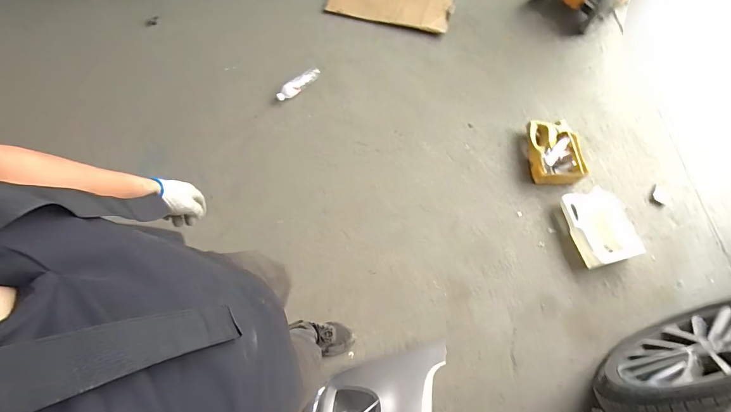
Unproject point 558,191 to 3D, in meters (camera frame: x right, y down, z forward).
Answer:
(0.849, -0.066, 1.568)

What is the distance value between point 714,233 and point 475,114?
1.139 m

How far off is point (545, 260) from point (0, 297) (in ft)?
5.143

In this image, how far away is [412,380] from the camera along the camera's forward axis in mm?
1052

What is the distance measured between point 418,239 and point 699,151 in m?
1.524

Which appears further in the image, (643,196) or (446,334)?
(643,196)

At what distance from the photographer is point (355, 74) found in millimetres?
1836

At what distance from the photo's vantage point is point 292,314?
1352 mm

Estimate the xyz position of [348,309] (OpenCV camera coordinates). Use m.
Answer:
(-0.068, 0.402, 1.391)

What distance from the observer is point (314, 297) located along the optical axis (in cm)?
139.6

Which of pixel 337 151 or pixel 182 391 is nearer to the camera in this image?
pixel 182 391

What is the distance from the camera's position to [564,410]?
1.202m

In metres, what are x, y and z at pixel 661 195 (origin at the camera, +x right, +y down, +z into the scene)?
(1.327, -0.047, 1.600)

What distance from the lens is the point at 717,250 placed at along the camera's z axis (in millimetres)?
1497

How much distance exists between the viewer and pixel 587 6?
77.34 inches

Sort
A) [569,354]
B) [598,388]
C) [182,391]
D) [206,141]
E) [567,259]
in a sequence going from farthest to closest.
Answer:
[206,141] → [567,259] → [569,354] → [598,388] → [182,391]

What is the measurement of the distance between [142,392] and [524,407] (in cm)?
135.7

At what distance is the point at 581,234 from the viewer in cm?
146.2

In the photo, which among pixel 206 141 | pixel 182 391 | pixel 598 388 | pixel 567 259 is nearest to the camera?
pixel 182 391

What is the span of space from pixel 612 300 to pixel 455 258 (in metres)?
0.625

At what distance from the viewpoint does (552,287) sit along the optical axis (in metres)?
1.404

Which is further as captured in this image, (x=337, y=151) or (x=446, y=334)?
(x=337, y=151)

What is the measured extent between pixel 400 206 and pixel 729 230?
1411mm
